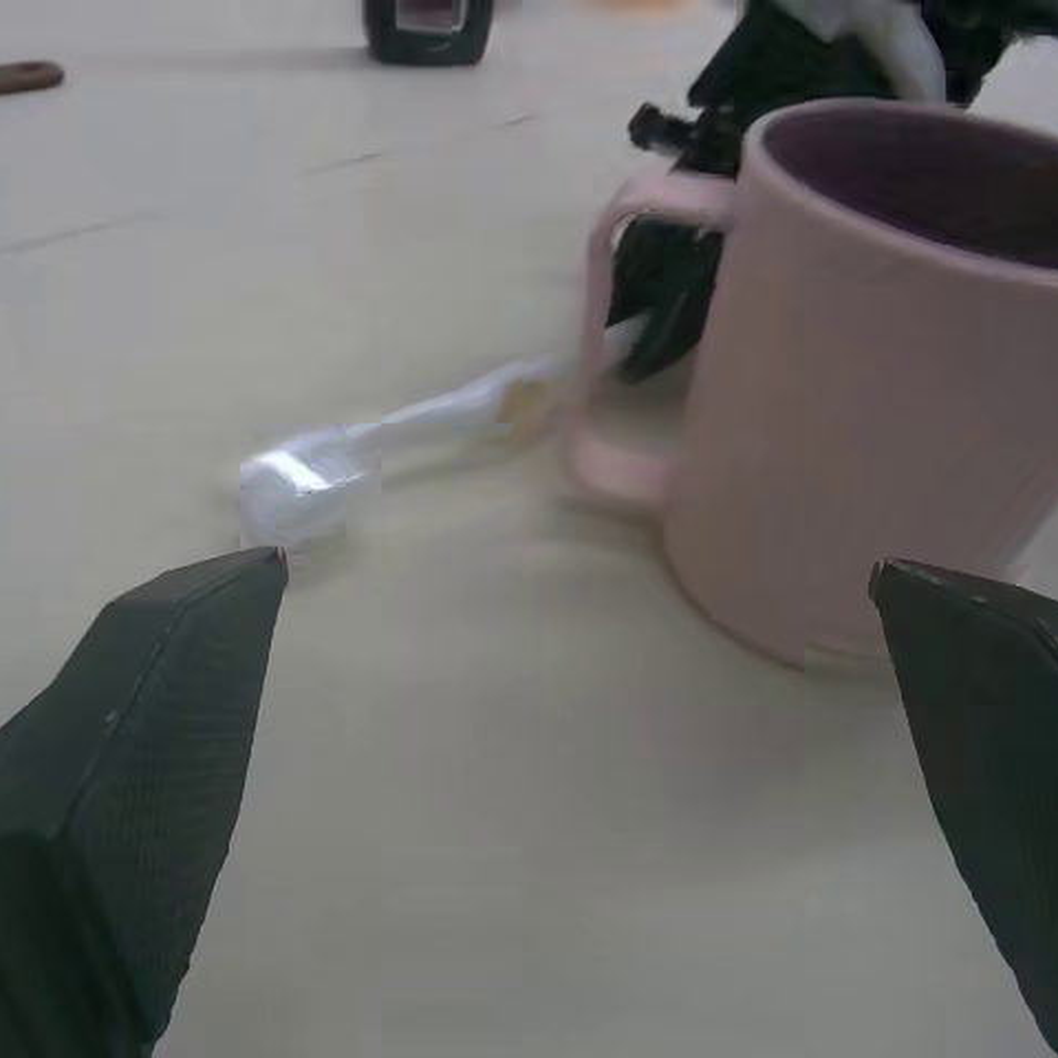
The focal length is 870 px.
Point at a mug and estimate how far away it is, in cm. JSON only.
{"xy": [951, 292], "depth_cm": 13.0}
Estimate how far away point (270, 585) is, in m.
0.096
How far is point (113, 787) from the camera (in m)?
0.061
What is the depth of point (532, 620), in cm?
18.8
